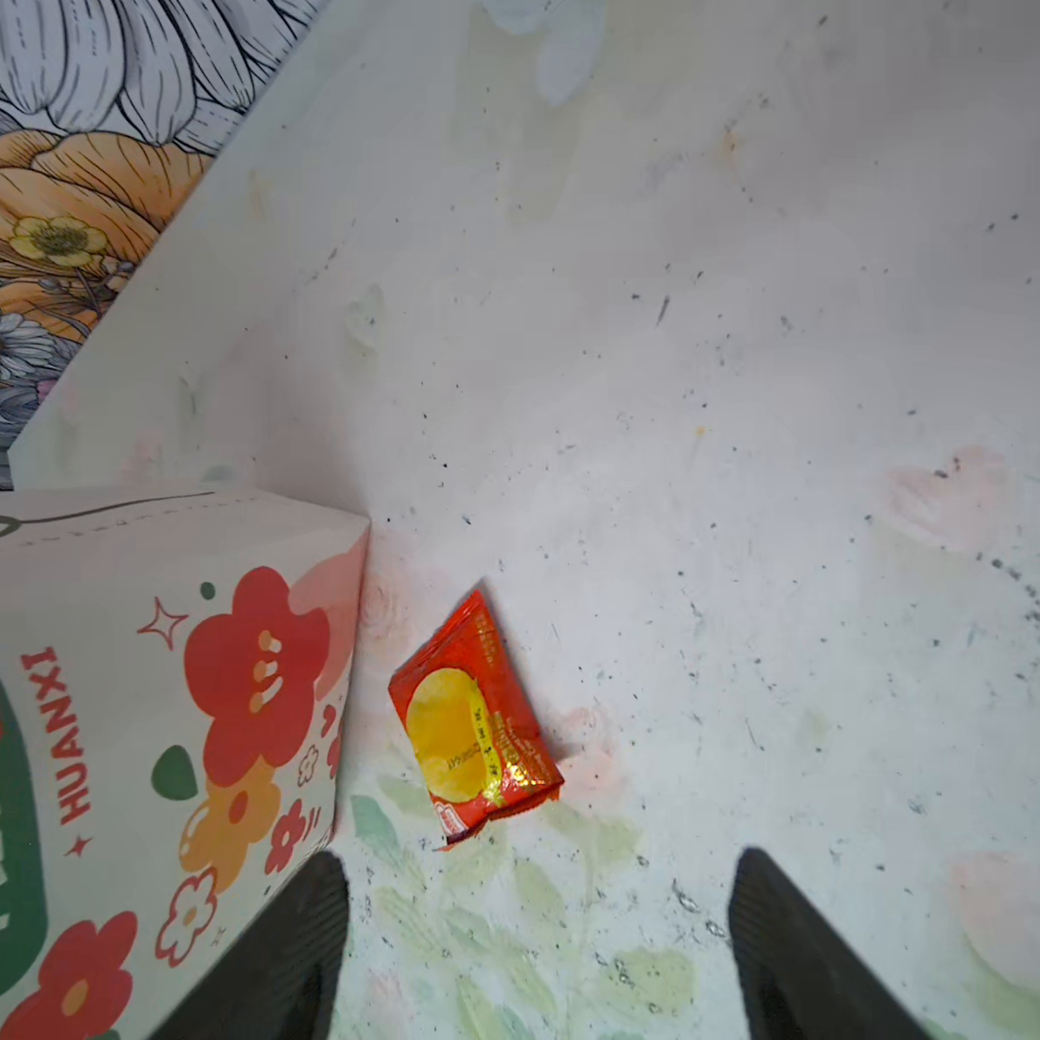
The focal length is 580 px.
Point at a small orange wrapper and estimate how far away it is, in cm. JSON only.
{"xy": [457, 695], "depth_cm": 29.4}
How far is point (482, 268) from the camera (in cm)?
29.1
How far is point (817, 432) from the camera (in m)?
0.21
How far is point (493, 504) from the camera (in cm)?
29.5
